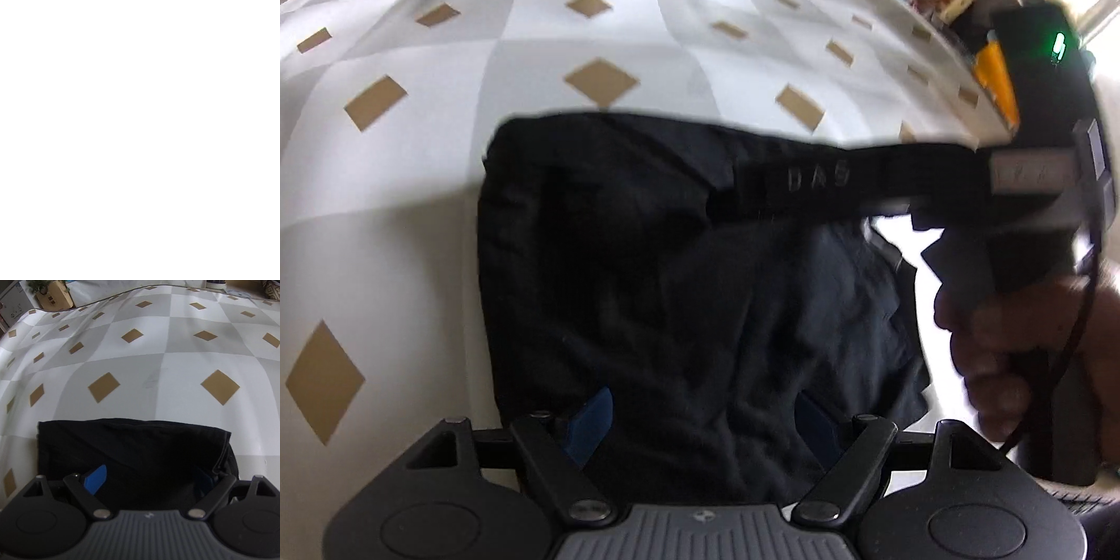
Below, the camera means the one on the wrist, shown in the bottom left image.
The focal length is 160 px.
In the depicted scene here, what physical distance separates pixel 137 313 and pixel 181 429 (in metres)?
0.405

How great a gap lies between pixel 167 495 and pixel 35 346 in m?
0.639

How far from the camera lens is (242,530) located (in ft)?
0.128

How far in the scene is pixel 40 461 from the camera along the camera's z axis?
0.523 ft

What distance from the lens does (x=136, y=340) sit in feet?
1.082

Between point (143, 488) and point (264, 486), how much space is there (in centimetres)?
10.6

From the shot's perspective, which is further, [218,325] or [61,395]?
[218,325]

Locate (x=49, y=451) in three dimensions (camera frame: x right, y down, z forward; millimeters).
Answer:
(-106, 35, 164)

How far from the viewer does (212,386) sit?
7.68 inches

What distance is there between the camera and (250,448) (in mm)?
150

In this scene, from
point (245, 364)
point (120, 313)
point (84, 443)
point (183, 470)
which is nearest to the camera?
point (183, 470)

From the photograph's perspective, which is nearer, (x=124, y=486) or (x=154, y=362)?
(x=124, y=486)

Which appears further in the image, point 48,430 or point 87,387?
point 87,387

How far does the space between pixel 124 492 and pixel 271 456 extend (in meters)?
0.171

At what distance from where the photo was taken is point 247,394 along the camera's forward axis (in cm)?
17.8

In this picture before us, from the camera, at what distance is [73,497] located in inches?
2.67

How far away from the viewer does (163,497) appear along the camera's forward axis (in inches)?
5.02

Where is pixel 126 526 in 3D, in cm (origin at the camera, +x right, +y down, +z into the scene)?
(-0.6, 3.8, 4.8)

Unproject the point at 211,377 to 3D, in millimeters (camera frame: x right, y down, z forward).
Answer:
(98, -60, 202)

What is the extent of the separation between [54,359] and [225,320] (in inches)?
19.29

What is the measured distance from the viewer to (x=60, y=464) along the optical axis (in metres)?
0.146

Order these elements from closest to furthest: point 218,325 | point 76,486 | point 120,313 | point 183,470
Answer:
point 76,486 < point 183,470 < point 218,325 < point 120,313

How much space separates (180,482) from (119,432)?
0.074 metres
